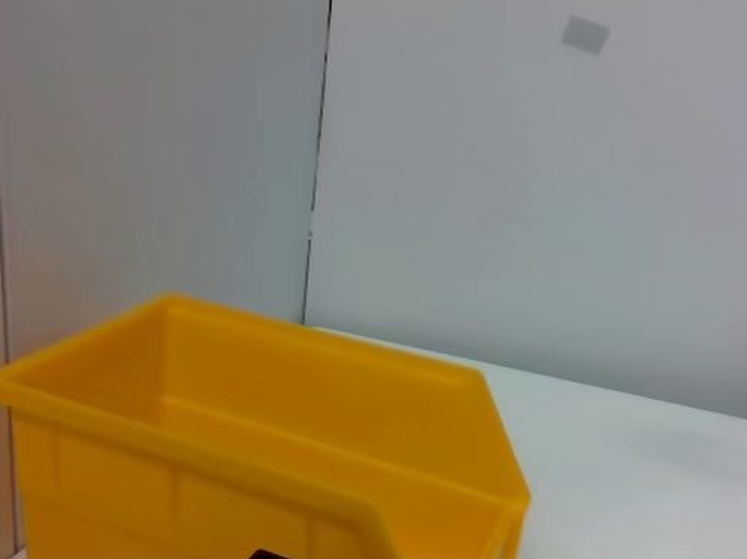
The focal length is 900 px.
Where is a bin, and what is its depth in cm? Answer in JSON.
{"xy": [359, 498], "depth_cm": 32.2}
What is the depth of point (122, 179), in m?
0.489
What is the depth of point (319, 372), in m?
0.464
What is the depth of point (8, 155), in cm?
40.1
